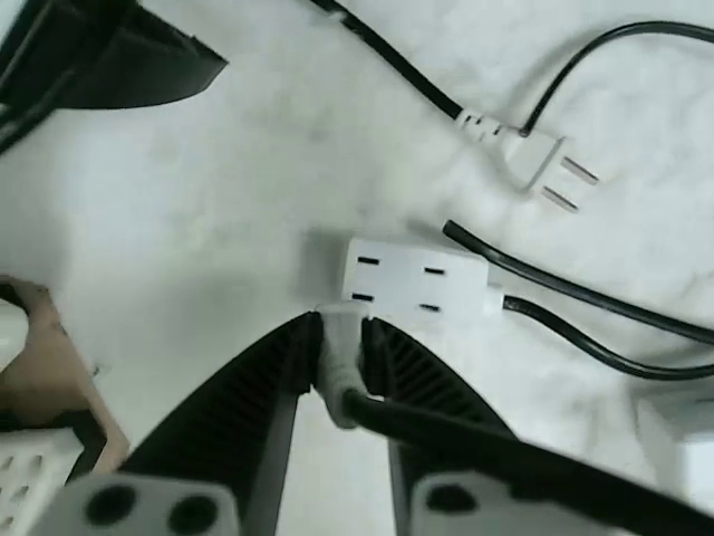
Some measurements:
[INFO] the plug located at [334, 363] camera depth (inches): 4.7
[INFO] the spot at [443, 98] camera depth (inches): 7.1
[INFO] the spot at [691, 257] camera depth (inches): 7.2
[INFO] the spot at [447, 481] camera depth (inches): 3.0
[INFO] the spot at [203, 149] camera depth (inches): 7.2
